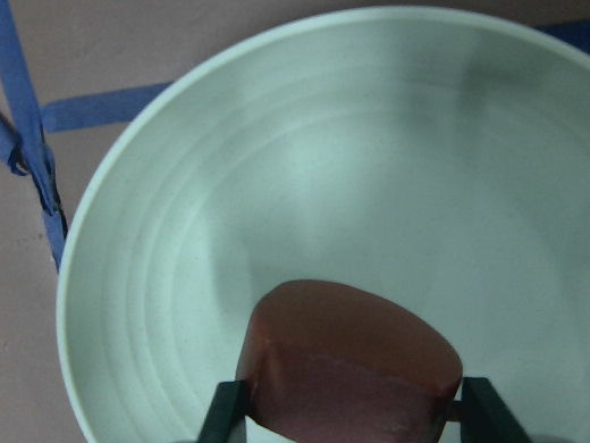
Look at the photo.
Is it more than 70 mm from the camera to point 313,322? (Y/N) Y
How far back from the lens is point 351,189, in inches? 6.4 in
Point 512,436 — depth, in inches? 4.7 in
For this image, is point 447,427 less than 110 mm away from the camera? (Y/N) N
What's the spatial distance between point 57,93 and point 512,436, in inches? 6.3 in
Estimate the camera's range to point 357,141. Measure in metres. 0.158 m
